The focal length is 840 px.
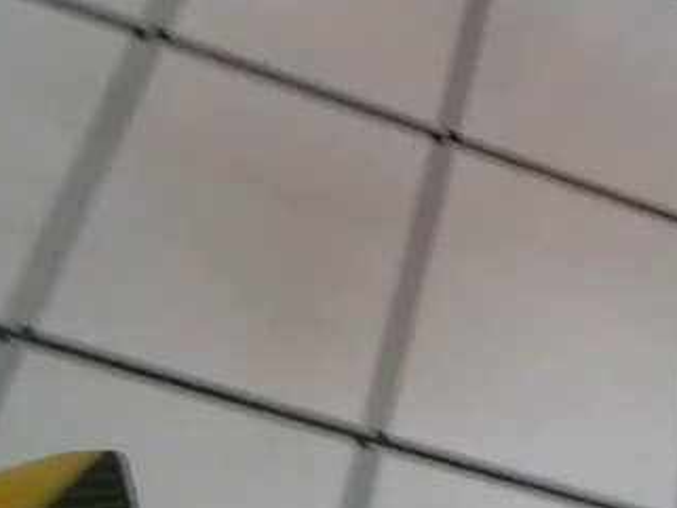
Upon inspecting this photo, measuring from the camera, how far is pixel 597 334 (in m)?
0.261

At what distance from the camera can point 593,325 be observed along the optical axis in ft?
0.857

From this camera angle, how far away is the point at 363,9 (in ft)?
0.928

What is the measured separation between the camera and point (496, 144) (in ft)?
0.904

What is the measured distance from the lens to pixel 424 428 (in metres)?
0.241

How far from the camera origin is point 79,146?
0.812 ft

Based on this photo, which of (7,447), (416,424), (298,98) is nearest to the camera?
(7,447)

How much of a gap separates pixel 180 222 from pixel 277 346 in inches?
1.80

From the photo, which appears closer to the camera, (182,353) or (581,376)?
(182,353)

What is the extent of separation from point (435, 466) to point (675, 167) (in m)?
0.139

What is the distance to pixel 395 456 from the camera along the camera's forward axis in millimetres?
237

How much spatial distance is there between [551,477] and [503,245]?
7.1 centimetres

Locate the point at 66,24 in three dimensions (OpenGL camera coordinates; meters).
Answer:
(-0.083, 0.071, -0.259)

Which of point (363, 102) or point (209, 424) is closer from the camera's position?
point (209, 424)

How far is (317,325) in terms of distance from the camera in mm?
244

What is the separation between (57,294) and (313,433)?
0.258ft

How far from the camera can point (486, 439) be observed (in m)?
0.243

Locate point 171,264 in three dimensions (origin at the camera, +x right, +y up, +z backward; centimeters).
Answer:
(-4.7, -0.3, -24.2)

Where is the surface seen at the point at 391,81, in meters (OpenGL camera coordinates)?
(0.018, 0.058, -0.275)

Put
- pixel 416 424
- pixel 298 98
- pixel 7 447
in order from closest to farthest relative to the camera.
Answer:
pixel 7 447 → pixel 416 424 → pixel 298 98

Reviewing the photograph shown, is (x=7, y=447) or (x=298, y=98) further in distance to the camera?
(x=298, y=98)

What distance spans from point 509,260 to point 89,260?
0.411 ft
